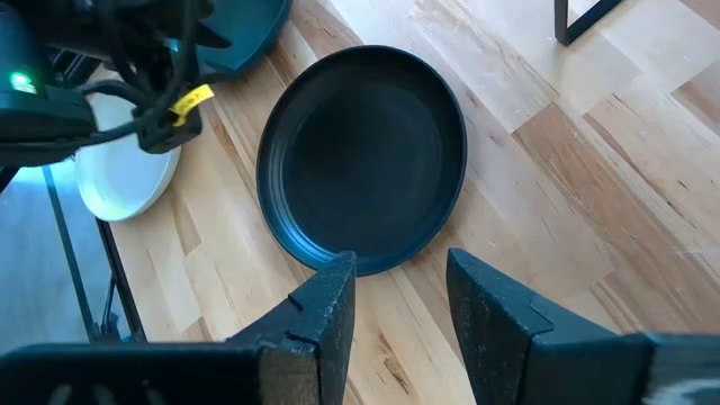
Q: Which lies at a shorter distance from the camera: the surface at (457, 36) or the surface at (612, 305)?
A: The surface at (612, 305).
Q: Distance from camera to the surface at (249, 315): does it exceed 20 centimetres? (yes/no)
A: Yes.
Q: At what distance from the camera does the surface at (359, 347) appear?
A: 31.4 centimetres.
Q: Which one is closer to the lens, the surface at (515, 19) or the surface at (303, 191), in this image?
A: The surface at (515, 19).
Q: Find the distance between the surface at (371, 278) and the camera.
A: 31.6 centimetres.
